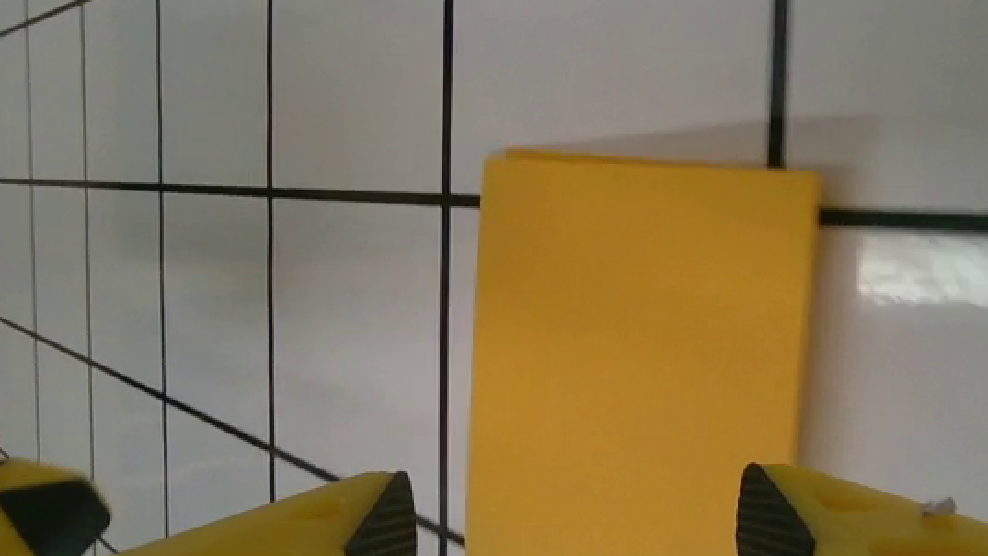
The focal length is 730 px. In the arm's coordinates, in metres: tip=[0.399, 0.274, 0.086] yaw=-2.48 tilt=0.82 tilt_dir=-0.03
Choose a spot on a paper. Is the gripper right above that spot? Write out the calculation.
Paper: at (635, 396)
Where the gripper would land: (797, 410)
Offset right in the image: about -0.039 m
Offset up in the image: about -0.001 m
Image right, in the arm's axes = (cos(yaw), sin(yaw)) = (cos(-2.48), sin(-2.48)) = (-0.789, -0.614)
Image up, in the arm's axes = (-sin(yaw), cos(yaw)) = (0.614, -0.789)
Move = offset right * image right + offset up * image up = -0.039 * (-0.789, -0.614) + (-0.001) * (0.614, -0.789) = (0.030, 0.025) m
Goal = tip + move = (0.399, 0.274) + (0.030, 0.025) = (0.429, 0.299) m
Length of the move = sqrt(0.030^2 + 0.025^2) = 0.039 m
Lined up (within 0.02 m)? 0.039 >= 0.02, so no
